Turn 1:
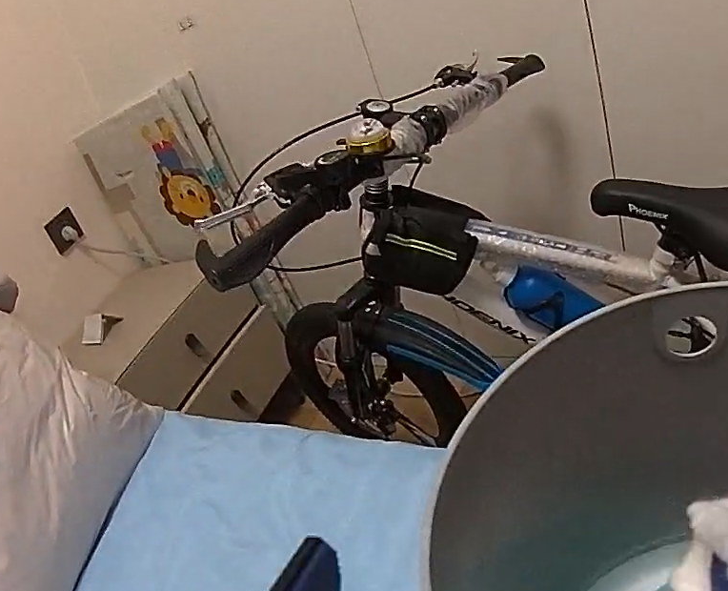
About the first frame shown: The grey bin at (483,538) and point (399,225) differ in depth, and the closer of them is the grey bin at (483,538).
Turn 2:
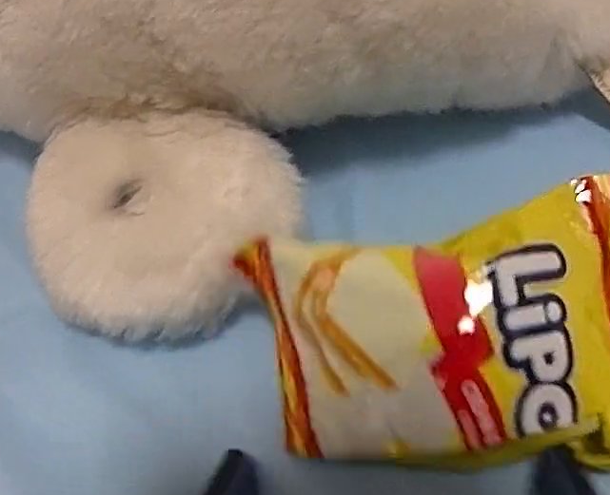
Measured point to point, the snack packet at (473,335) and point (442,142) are 7.7 cm apart.
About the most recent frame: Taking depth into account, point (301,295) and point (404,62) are 6.2 cm apart.
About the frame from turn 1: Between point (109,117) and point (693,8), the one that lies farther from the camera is point (109,117).
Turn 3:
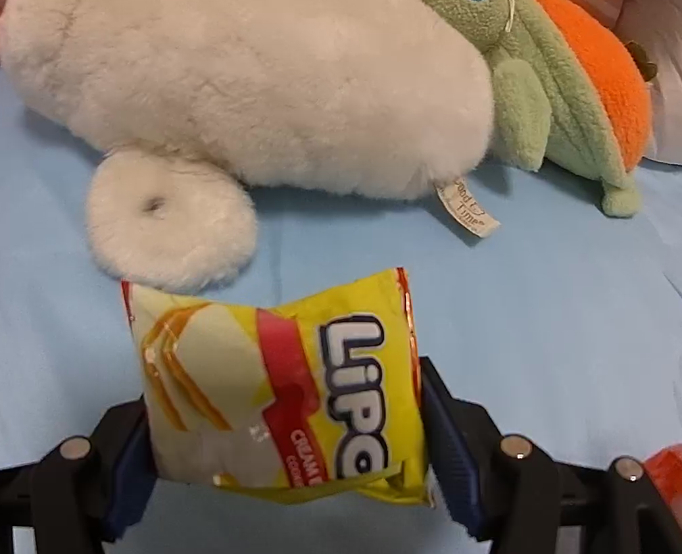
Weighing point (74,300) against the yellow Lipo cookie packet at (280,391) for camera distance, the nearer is the yellow Lipo cookie packet at (280,391).
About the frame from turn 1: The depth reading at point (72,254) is 135.3 cm.
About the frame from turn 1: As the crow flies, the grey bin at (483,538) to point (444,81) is 64.3 cm.
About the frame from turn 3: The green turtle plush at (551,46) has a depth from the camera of 18.8 cm.
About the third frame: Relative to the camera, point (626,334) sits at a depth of 20.0 cm.
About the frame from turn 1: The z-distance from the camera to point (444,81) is 73.3 cm.
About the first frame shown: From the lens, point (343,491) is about 58.2 cm away.
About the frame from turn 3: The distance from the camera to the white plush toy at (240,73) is 13.6 cm.
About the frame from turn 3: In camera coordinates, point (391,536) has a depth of 12.7 cm.
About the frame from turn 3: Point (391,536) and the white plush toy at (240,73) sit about 17.7 cm from each other.
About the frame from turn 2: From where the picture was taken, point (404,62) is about 13.2 cm away.
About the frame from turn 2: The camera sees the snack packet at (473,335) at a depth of 10.2 cm.
